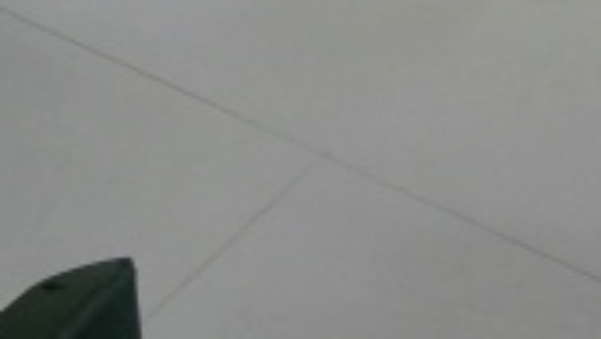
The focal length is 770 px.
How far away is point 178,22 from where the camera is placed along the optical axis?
247 millimetres

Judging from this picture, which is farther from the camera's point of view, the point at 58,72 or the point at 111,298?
the point at 58,72

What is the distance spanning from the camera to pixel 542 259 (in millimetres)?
163

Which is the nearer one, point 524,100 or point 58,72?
point 524,100

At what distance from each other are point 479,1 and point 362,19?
0.120ft

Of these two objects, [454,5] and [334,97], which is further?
[454,5]

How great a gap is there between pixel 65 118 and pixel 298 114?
0.208ft

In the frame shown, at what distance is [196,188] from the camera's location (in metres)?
0.192

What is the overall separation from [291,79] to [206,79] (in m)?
0.024

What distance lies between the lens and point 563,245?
0.165 metres

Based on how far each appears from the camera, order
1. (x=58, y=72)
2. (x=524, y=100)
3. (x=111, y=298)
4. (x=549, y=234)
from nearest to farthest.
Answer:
1. (x=111, y=298)
2. (x=549, y=234)
3. (x=524, y=100)
4. (x=58, y=72)

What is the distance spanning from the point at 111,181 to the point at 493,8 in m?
0.123

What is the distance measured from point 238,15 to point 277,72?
33 mm

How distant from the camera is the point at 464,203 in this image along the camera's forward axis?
0.584 feet

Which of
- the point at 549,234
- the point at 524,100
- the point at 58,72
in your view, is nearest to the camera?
the point at 549,234

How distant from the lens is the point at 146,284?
17.2 centimetres

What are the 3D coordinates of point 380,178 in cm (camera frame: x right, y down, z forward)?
(2.0, 0.2, 18.7)

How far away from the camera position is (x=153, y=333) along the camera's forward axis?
16.1 cm

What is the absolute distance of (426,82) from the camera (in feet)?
0.696

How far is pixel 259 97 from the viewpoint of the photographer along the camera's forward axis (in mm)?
216

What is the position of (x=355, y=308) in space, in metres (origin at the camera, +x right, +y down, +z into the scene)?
(0.012, 0.029, 0.159)

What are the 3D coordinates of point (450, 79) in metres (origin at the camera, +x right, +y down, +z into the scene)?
(0.042, -0.025, 0.213)

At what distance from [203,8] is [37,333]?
0.185 meters
